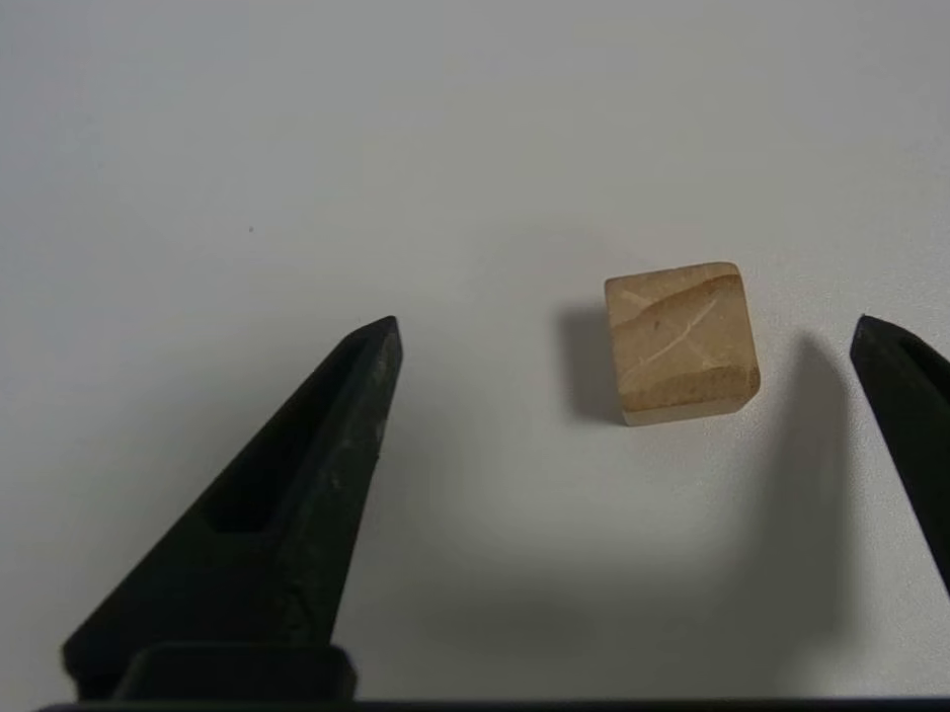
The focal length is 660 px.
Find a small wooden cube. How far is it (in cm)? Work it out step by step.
Pixel: (681, 343)
Opposite edges: (612, 354), (752, 333)
Span in the image = √((752 - 612)² + (354 - 333)²) = 142 px
Physical span ≈ 2.5 cm
Depth = focal length · physical span / span in the image = 660 · 2.5 / 142 = 11.6 cm
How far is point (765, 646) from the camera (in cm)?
12.8
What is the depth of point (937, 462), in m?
0.096
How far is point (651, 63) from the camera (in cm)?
16.0
